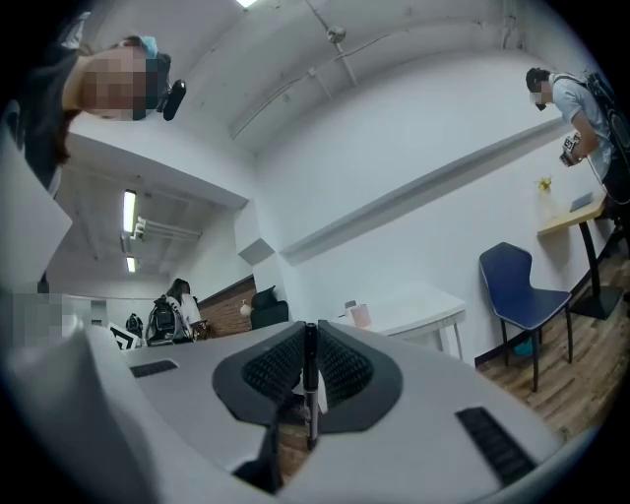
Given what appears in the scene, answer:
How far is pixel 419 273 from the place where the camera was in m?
0.982

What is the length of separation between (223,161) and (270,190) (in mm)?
682

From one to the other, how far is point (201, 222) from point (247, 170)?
217.6 cm

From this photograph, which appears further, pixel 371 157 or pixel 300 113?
pixel 300 113

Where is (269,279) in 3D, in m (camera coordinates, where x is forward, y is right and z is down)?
(1.468, -0.465, 0.307)

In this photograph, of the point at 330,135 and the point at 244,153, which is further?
the point at 244,153

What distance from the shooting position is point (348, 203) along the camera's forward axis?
1.178 metres

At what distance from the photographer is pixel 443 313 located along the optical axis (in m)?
0.431

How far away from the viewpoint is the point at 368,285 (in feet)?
3.825

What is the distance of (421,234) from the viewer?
100.9cm

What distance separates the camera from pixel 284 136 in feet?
5.931

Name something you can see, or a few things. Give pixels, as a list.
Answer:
- thin black marker [312, 387]

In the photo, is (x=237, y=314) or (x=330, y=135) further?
(x=237, y=314)

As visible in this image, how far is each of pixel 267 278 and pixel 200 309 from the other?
272.6cm

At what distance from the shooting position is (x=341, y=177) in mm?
1252

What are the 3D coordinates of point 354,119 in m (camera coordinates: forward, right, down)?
(1.273, 0.433, -1.398)

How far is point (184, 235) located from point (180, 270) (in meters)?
1.651

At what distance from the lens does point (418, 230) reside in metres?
1.024
